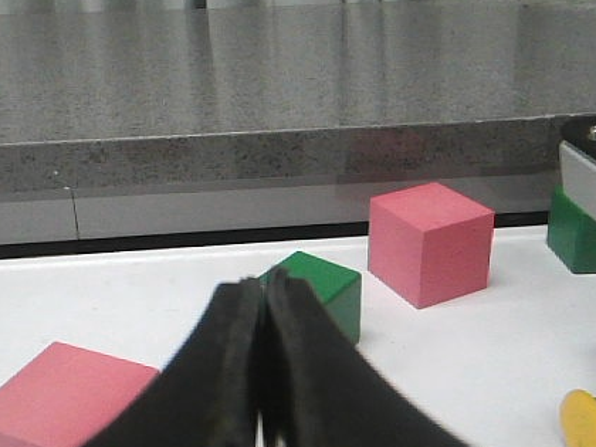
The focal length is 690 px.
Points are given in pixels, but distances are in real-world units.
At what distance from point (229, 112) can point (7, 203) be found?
186 mm

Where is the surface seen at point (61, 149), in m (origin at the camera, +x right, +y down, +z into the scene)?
(-0.173, -0.054, 0.500)

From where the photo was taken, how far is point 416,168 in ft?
1.784

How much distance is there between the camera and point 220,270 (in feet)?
1.712

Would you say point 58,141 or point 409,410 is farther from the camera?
point 58,141

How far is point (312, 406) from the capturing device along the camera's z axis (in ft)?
0.262

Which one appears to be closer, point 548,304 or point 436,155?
point 548,304

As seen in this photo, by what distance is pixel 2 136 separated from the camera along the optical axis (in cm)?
50.7

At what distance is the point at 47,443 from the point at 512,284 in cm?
33.4

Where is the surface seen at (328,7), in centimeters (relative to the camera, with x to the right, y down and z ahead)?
(4.7, -33.0, 104.9)

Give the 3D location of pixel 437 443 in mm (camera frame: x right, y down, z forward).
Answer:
(14, 22, 73)

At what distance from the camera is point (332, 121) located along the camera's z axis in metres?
0.533

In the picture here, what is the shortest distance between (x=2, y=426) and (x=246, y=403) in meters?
0.251

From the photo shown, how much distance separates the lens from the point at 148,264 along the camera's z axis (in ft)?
1.734

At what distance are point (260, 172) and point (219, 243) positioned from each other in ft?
0.256

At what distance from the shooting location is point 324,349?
0.314ft

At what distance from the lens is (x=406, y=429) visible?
7.6 centimetres

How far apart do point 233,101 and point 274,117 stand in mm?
60

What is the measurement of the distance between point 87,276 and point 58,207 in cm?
6.2

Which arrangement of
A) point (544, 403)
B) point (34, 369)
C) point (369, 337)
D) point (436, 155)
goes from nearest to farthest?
point (34, 369), point (544, 403), point (369, 337), point (436, 155)

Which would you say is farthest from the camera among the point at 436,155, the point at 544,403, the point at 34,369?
the point at 436,155

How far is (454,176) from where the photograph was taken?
0.555 meters

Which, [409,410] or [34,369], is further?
[34,369]
